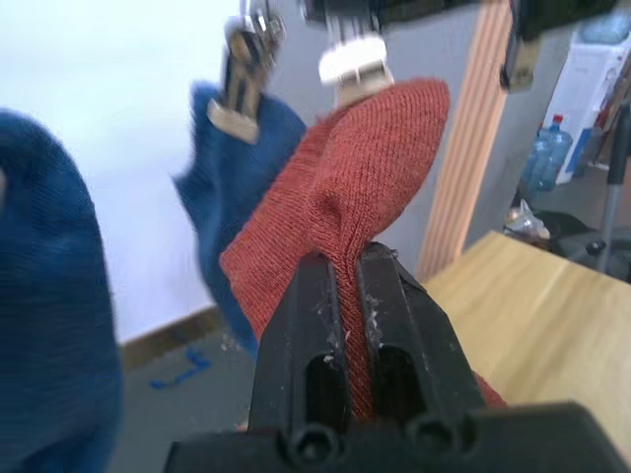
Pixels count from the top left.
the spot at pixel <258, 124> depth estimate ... 16.9 cm.
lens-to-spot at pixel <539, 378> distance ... 30.6 cm.
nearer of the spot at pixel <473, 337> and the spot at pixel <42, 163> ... The spot at pixel <42, 163>.
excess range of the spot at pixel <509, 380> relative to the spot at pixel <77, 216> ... 16.0 cm.
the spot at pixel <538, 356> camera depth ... 33.0 cm.
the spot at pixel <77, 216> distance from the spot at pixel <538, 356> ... 35.2 cm.
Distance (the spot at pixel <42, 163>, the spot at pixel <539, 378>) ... 35.0 cm.
